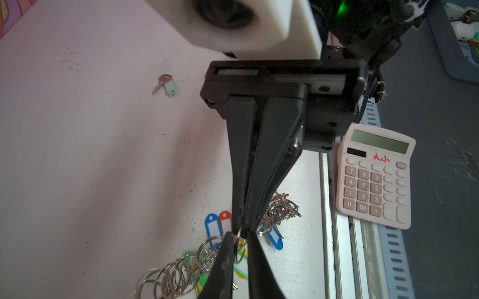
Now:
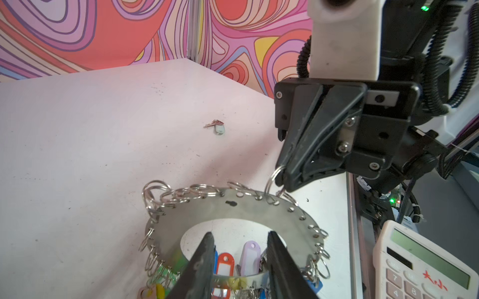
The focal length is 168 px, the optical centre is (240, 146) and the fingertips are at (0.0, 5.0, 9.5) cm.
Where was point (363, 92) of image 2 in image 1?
[301, 109]
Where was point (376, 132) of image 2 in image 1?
[325, 121]
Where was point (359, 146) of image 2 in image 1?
[311, 130]
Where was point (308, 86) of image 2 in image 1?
[240, 102]
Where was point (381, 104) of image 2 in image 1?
[327, 93]
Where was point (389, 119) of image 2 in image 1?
[334, 113]
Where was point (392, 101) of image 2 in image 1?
[338, 90]
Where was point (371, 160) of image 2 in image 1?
[322, 144]
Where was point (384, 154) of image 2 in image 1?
[334, 134]
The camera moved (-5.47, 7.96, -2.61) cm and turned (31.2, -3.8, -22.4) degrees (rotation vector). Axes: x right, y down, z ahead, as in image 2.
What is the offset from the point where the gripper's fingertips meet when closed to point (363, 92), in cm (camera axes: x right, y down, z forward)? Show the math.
In image 1: (301, 109)
Lens distortion: small
Corrected for the turn = (301, 109) rotated by (-31.2, 3.8, 22.4) degrees = (310, 233)
Shift in y = 233 - 92 = 141 px
Pixels from centre = 233 - 146 = 87 px
Depth = (focal length * move down - pixels from centre * move ahead) / shift = (168 * 7.96 - 87 * (-2.61)) / 141 = (1337.28 - (-227.07)) / 141 = 1564.35 / 141 = 11.1 cm
Right of the camera ~ 8.2 cm
Down from the camera ~ -3.4 cm
Offset = (right, down, depth) - fingertips = (8.2, -3.4, 11.1) - (0.0, 5.0, 9.5) = (8.2, -8.4, 1.6) cm
Between the fingers? no
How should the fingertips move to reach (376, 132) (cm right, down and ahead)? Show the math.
In image 1: (325, 121)
Lens distortion: small
Corrected for the turn = (325, 121) rotated by (-31.2, 3.8, 22.4) degrees = (336, 260)
Shift in y = 260 - 132 = 128 px
Pixels from centre = 260 - 146 = 114 px
Depth = (focal length * move down - pixels from centre * move ahead) / shift = (168 * 7.96 - 114 * (-2.61)) / 128 = (1337.28 - (-297.54)) / 128 = 1634.82 / 128 = 12.8 cm
Right of the camera = (x - centre x) * depth / focal length = (376 - 240) * 12.8 / 168 = 10.4 cm
Down from the camera = (y - centre y) * depth / focal length = (132 - 146) * 12.8 / 168 = -1.1 cm
Offset = (right, down, depth) - fingertips = (10.4, -1.1, 12.8) - (0.0, 5.0, 9.5) = (10.4, -6.1, 3.3) cm
Between the fingers? no
